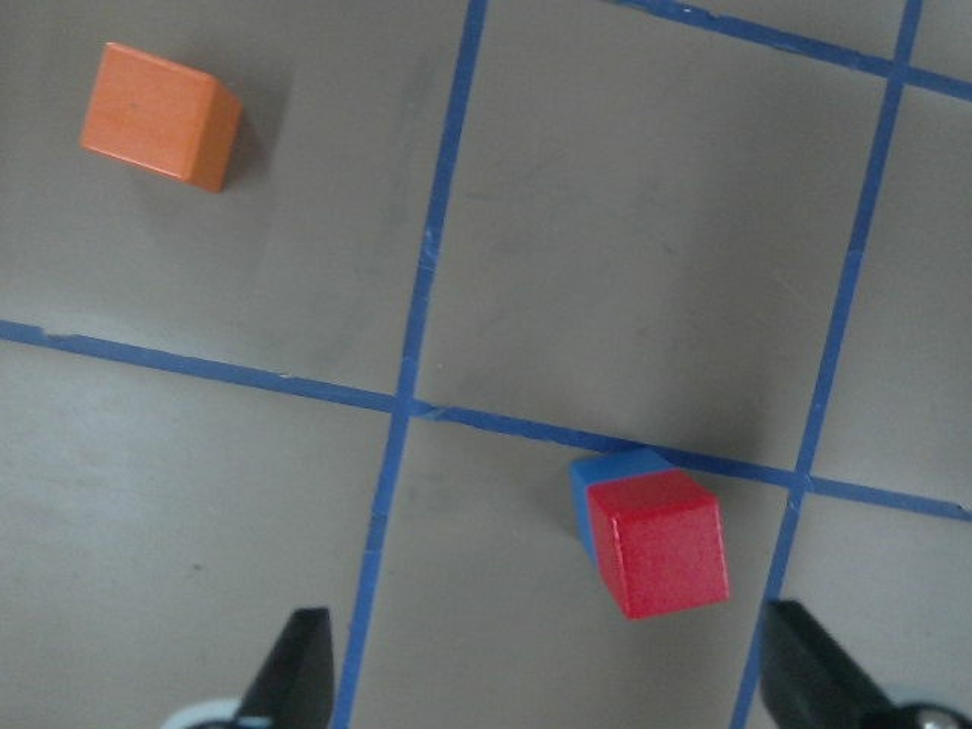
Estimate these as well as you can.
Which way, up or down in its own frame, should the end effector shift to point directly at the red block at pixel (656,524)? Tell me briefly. Shift down.
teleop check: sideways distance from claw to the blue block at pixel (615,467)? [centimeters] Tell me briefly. About 5.5 centimeters right.
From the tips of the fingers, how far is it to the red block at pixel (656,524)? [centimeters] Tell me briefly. My estimate: 16.7 centimeters.
